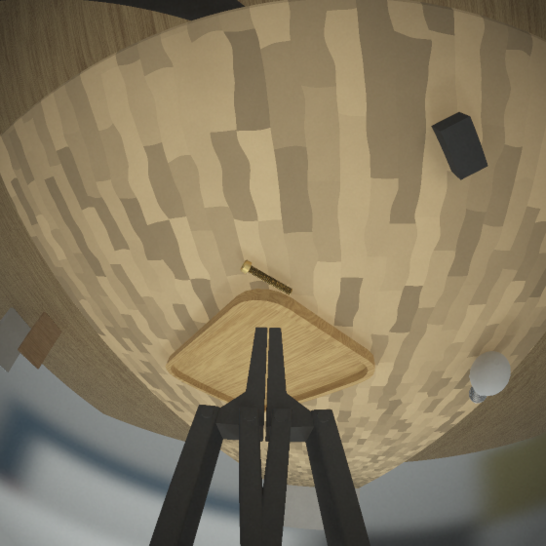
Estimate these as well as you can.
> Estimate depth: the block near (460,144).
~10.5cm
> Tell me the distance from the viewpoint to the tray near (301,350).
~25.8cm
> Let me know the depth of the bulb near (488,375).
~19.8cm
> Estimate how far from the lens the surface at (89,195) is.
~17.8cm
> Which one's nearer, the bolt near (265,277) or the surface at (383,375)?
The bolt near (265,277)
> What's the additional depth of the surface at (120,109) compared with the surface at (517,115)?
~4.0cm
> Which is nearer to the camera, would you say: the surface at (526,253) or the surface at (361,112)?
The surface at (361,112)
